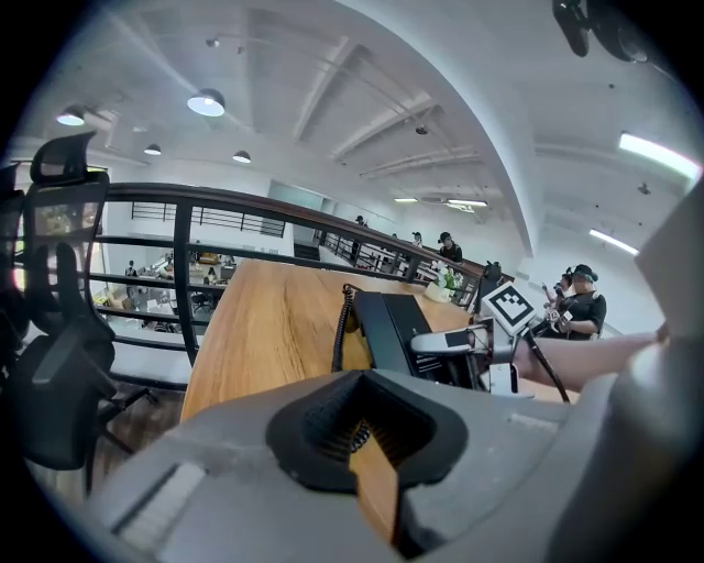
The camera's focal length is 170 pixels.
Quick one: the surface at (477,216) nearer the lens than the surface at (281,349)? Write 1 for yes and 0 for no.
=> 0
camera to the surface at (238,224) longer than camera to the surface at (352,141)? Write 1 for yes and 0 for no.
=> 1
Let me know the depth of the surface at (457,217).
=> 4.67 meters
